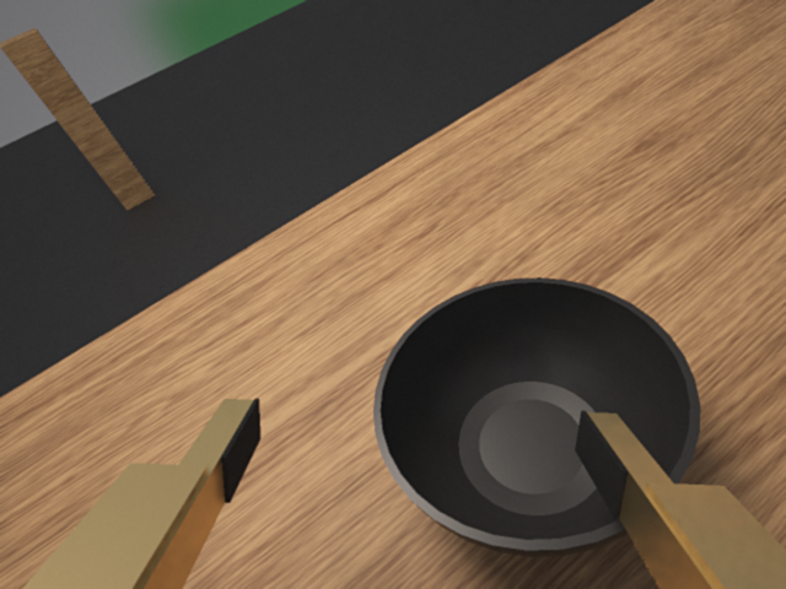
State whether the bowl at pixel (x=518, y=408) appears left or right of the gripper. Right
displacement to pixel (x=704, y=468), fingertip origin, gripper axes
(in centimeters) No need to be exact. Right: 11 centimetres / down: 3 centimetres / forward: 2 centimetres
How far does the arm still need to advance before the fingertips are even with the bowl (centimeters)? No need to be exact. Approx. 6 centimetres
What is the forward (approach-axis) distance from the jaw tips to pixel (x=415, y=422) (centimeters)? No need to be exact. Approx. 5 centimetres
find the forward offset of pixel (x=434, y=372) from the fingertips along the tool axis
(in centimeters) No need to be exact. Approx. 6 centimetres
